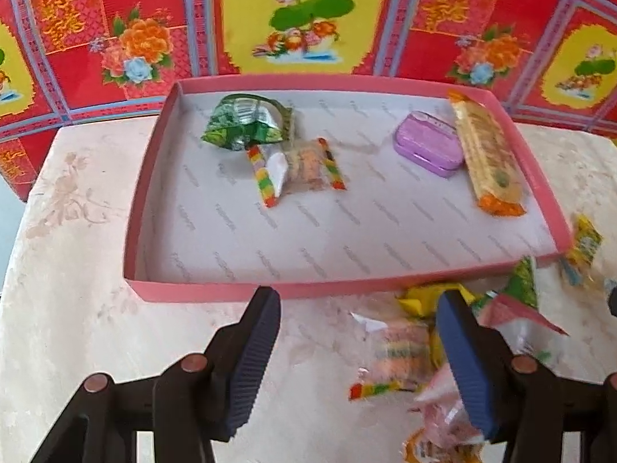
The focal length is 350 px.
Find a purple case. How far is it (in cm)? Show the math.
Position in the image: (428, 146)
Opposite edges: (399, 125), (464, 161)
Size in the image = sqrt((464 - 399)**2 + (161 - 125)**2) = 74 px
Real size ~ 5.8 cm
Distance from the camera = focal length * real size / size in the image = 350 * 5.8 / 74 = 27.4 cm
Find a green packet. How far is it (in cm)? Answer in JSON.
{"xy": [244, 123], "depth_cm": 22.2}
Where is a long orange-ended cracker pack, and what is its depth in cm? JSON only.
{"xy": [487, 158], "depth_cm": 24.0}
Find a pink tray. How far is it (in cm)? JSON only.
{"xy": [139, 208], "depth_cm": 17.8}
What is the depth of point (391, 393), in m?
0.168
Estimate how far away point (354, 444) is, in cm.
14.8
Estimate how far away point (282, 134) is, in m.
0.229
